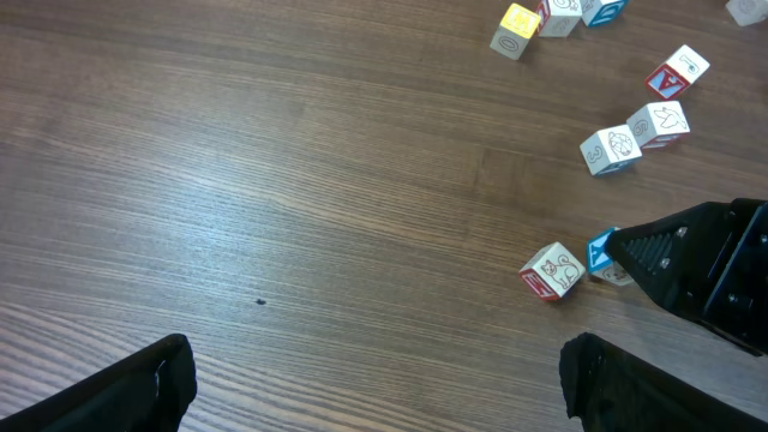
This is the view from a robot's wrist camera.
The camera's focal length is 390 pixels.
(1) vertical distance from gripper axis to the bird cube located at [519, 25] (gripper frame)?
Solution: Up by 74 mm.
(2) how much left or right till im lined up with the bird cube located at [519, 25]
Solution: Right by 120 mm.
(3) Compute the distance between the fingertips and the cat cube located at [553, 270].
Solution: About 228 mm.
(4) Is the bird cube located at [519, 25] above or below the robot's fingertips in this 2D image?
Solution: Above.
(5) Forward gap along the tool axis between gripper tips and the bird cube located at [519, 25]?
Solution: About 315 mm.
